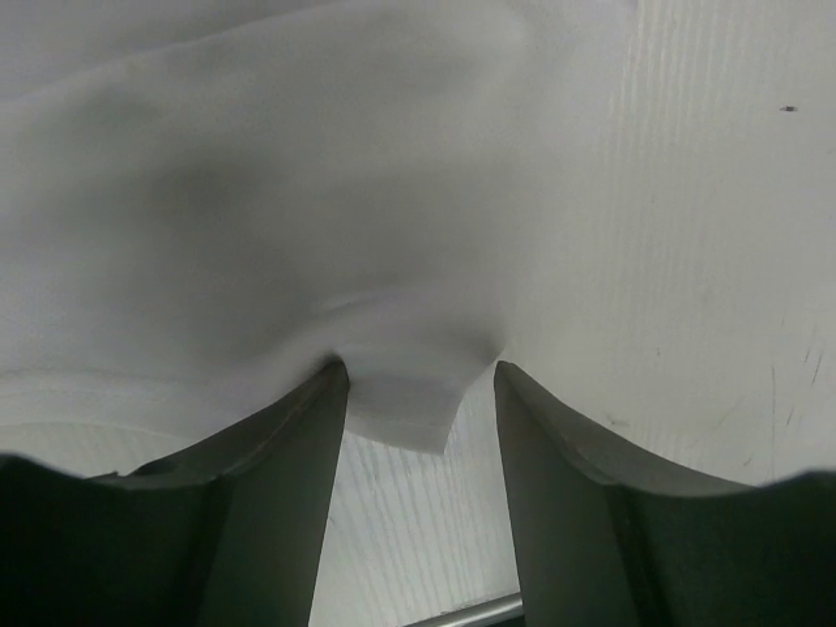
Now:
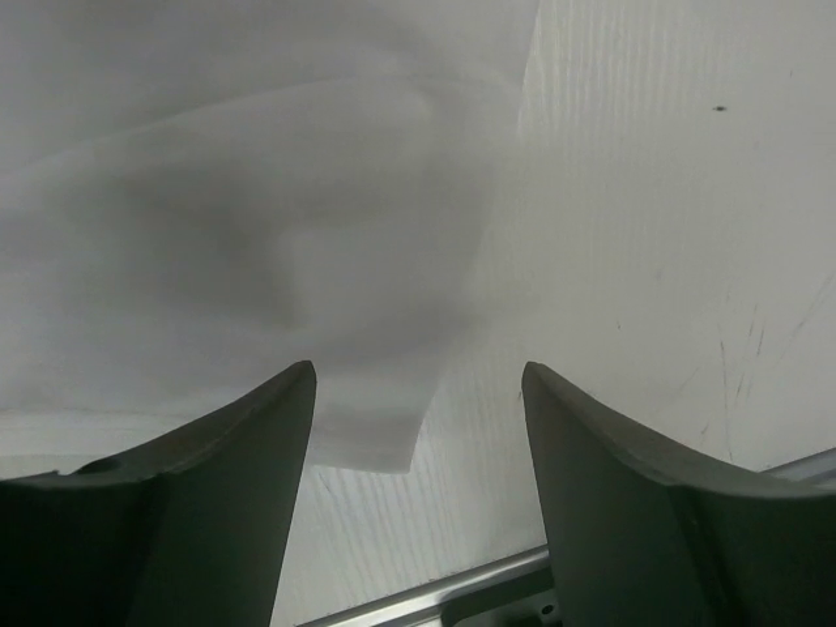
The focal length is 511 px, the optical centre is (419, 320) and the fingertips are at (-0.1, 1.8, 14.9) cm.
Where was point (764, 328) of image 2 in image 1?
[823, 354]
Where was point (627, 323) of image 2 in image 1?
[668, 349]
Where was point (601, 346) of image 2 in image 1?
[637, 373]
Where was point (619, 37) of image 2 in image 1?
[676, 24]
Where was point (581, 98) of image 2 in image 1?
[627, 97]
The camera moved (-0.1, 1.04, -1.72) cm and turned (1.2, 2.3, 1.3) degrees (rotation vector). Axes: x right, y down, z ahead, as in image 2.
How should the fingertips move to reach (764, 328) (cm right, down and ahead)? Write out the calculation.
Same point in image 1: (823, 354)
Lens distortion: small
With the camera's turn undone = (823, 354) rotated by (-1.2, -2.3, -1.3) degrees = (792, 355)
Shift in x = 792 − 764 = 28 px
Pixels from centre = 792 − 419 = 373 px
Depth = (focal length × move right − pixels from centre × move ahead) / shift = (511 × (-0.1) − 373 × (-1.72)) / 28 = (-51.1 − (-641.56)) / 28 = 590.46 / 28 = 21.1 cm
Right of the camera ≈ 14.4 cm
Down from the camera ≈ 0.3 cm
Offset = (right, down, depth) − fingertips = (14.4, 0.3, 21.1) − (-0.1, 1.8, 14.9) = (14.5, -1.5, 6.2) cm
Between the fingers? no
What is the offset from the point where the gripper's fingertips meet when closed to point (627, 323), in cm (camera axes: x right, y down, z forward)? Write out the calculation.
Same point in image 1: (668, 349)
Lens distortion: small
With the camera's turn undone = (668, 349) rotated by (-1.2, -2.3, -1.3) degrees = (644, 354)
Shift in y = 354 − 323 = 31 px
Pixels from centre = 354 − 320 = 34 px
Depth = (focal length × move down − pixels from centre × move ahead) / shift = (511 × 1.04 − 34 × (-1.72)) / 31 = (531.44 − (-58.48)) / 31 = 589.92 / 31 = 19.0 cm
Right of the camera = (x − centre x) × depth / focal length = (627 − 419) × 19.0 / 511 = 7.7 cm
Down from the camera = (y − centre y) × depth / focal length = (323 − 320) × 19.0 / 511 = 0.1 cm
Offset = (right, down, depth) − fingertips = (7.7, 0.1, 19.0) − (-0.1, 1.8, 14.9) = (7.8, -1.7, 4.1) cm
Between the fingers? no
